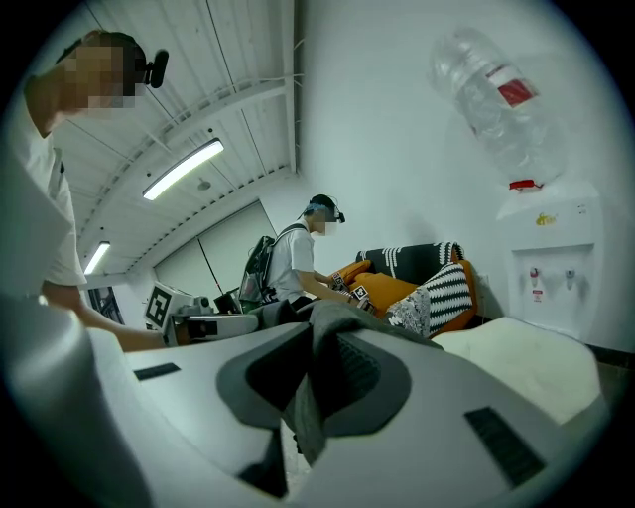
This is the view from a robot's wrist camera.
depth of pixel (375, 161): 1058mm
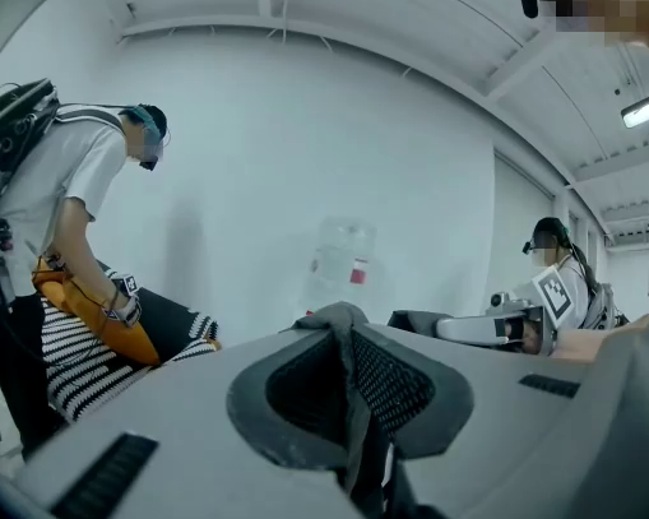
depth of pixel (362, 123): 1050mm
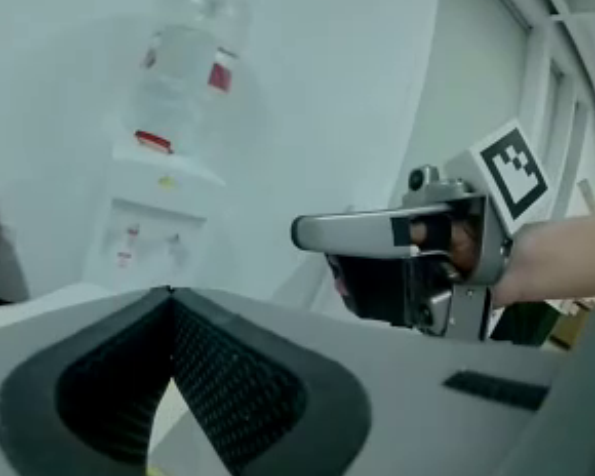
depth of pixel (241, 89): 990mm
